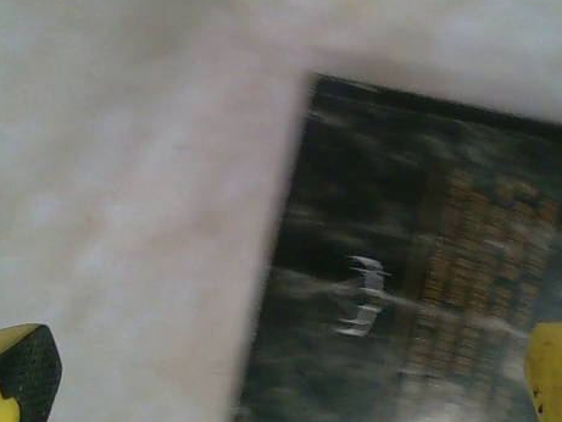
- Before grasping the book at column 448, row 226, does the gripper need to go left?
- No.
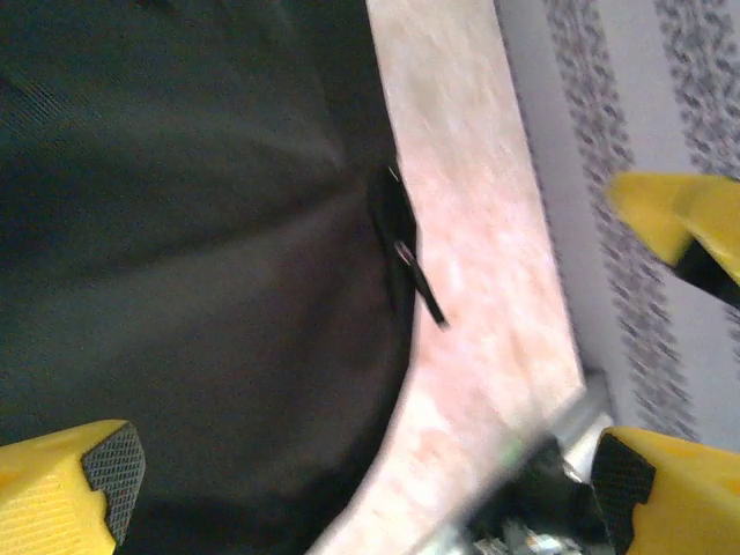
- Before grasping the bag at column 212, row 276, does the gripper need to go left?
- Yes.
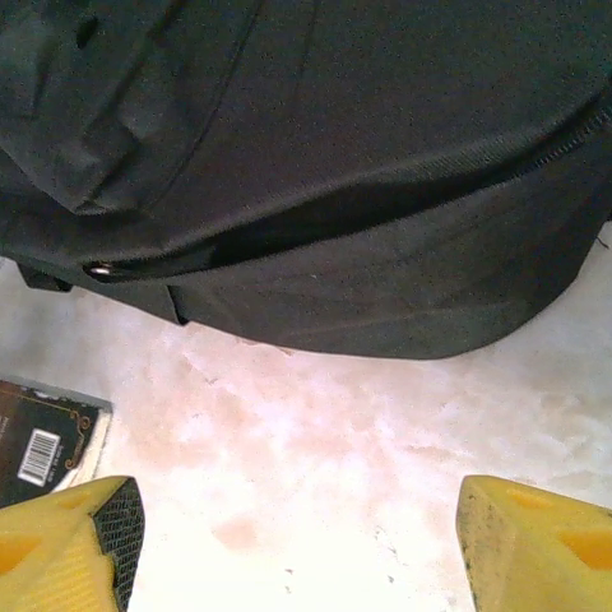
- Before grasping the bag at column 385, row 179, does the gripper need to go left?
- No.
